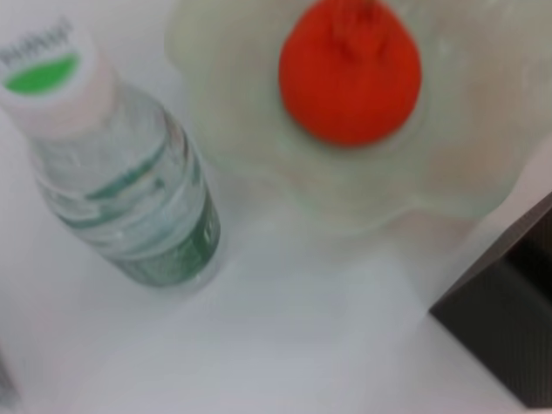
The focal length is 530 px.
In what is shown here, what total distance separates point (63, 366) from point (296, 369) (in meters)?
0.13

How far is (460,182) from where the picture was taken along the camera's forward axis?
12.32 inches

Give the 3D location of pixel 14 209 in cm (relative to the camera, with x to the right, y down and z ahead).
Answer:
(-15.6, 0.2, 32.0)

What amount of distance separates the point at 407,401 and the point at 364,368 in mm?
27

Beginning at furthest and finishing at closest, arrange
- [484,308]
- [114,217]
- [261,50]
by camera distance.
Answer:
[261,50]
[484,308]
[114,217]

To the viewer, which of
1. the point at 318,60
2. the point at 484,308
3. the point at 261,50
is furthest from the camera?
the point at 261,50

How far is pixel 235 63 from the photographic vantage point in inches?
12.61

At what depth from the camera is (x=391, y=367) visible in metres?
0.29

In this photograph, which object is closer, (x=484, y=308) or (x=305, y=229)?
(x=484, y=308)

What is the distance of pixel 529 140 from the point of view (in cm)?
31.9

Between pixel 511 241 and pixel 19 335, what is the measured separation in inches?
10.10

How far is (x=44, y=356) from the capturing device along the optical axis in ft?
0.96

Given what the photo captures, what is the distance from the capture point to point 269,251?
12.14 inches

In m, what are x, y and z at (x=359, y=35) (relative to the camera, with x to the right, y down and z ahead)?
(0.043, -0.088, 0.272)

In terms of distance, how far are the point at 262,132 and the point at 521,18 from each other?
16.8 cm

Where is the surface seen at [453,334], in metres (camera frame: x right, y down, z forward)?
(0.096, 0.069, 0.287)

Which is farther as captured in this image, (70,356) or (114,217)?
(70,356)

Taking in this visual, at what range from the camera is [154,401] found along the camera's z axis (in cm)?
28.3

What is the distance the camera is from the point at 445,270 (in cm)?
30.2

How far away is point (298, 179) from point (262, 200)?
0.03m

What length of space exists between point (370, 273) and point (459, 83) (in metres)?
0.13

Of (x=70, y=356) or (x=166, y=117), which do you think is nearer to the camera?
(x=166, y=117)

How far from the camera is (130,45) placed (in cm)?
35.9
